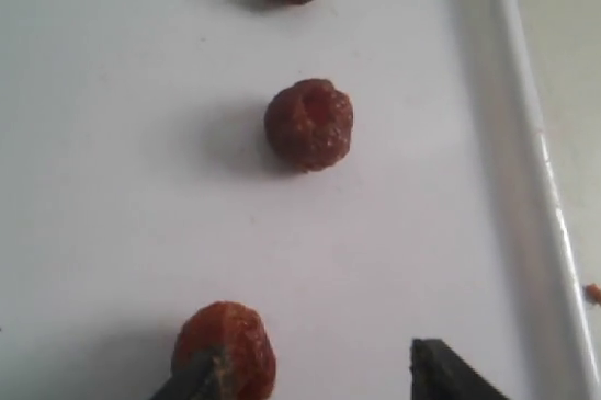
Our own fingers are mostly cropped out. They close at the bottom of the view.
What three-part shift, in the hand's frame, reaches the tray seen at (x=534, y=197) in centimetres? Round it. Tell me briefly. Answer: Shift 7 cm right, 2 cm up and 7 cm forward.
